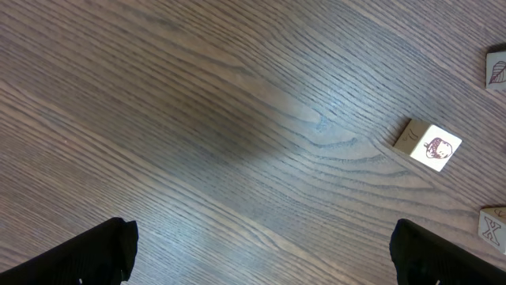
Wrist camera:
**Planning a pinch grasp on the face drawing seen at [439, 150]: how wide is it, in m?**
About 0.020 m

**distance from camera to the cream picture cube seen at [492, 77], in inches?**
About 8.4 in

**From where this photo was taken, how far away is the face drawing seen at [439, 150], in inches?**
About 8.1 in

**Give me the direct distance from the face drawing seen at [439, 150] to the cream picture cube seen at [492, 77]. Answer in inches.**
About 3.1 in

